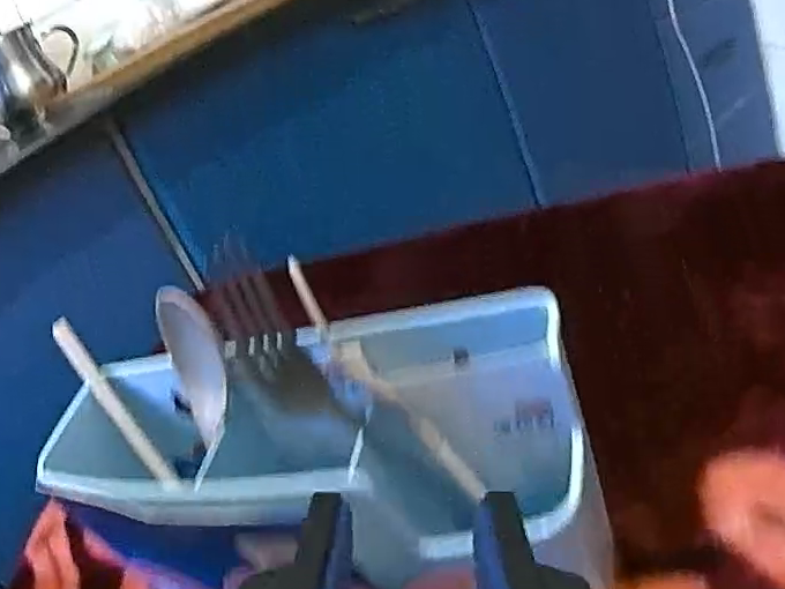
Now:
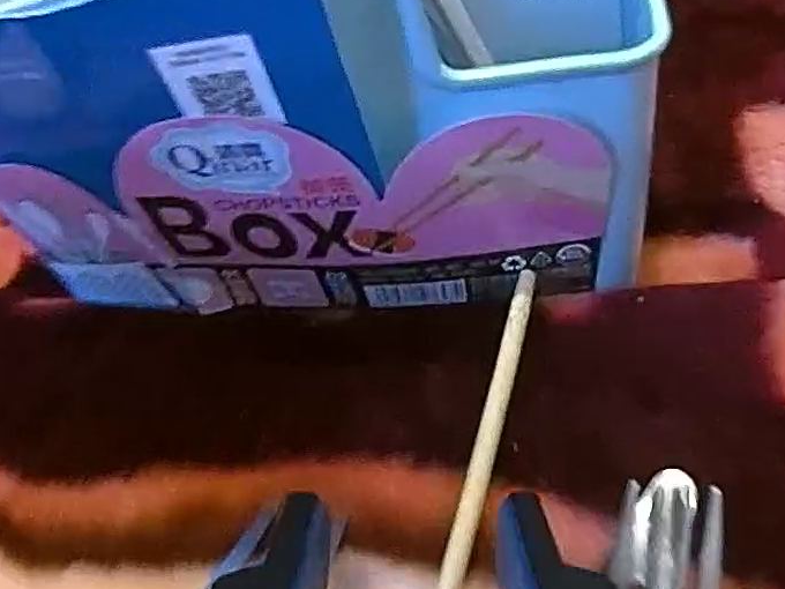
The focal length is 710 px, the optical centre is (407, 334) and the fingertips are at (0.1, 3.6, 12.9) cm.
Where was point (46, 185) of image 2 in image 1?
[174, 582]
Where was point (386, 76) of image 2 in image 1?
[388, 550]
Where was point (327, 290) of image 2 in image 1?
out of view
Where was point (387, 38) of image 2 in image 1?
[386, 532]
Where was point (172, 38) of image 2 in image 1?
[245, 528]
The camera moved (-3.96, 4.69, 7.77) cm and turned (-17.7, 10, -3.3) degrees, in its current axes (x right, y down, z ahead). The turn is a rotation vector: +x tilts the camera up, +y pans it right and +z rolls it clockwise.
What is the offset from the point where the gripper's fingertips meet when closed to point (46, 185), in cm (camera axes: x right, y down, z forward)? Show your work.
Match in image 1: (174, 582)
Lens distortion: too large to triangulate
Depth by eye: about 15.9 cm
Right of the camera: about -9.1 cm
Down from the camera: about -3.7 cm
From the fingertips = (right, down, depth) - fingertips = (-9.1, -3.7, 15.9) - (0.1, 3.6, 12.9) = (-9.2, -7.3, 3.0) cm
Is that point where the fingertips would close? no
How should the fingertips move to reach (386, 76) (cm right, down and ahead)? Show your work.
Match in image 1: (388, 550)
Lens distortion: too large to triangulate
Depth by eye: about 12.2 cm
Right of the camera: about -0.4 cm
Down from the camera: about -4.6 cm
From the fingertips = (right, down, depth) - fingertips = (-0.4, -4.6, 12.2) - (0.1, 3.6, 12.9) = (-0.5, -8.2, -0.7) cm
Is that point where the fingertips would close? no
